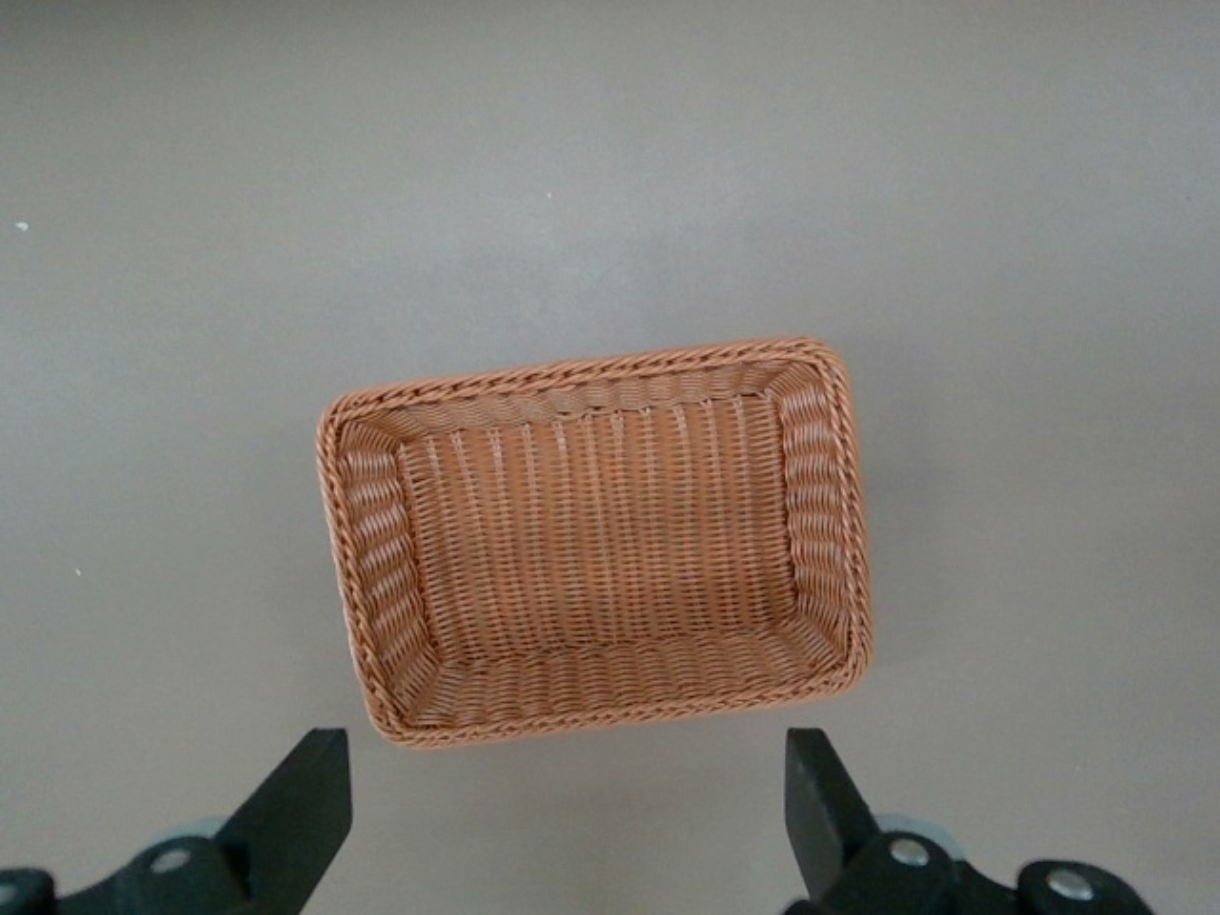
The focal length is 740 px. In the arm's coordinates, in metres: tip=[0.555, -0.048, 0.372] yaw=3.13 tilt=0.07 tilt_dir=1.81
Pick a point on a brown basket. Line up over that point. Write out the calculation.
Brown basket: pixel (591, 542)
Where the gripper would land: (592, 471)
Gap right in the picture ≈ -0.001 m
Gap up in the picture ≈ -0.051 m
Picture right, in the arm's axes = (cos(yaw), sin(yaw)) = (cos(3.13), sin(3.13)) = (-1.000, 0.012)
Picture up, in the arm's axes = (-sin(yaw), cos(yaw)) = (-0.012, -1.000)
Move = gap right × picture right + gap up × picture up = -0.001 × (-1.000, 0.012) + (-0.051) × (-0.012, -1.000) = (0.002, 0.051) m
New position = tip + move = (0.555, -0.048) + (0.002, 0.051) = (0.557, 0.003) m
Length of the move = √(0.002² + 0.051²) = 0.051 m
Lined up already (within 0.02 m)? 0.051 ≥ 0.02, so no
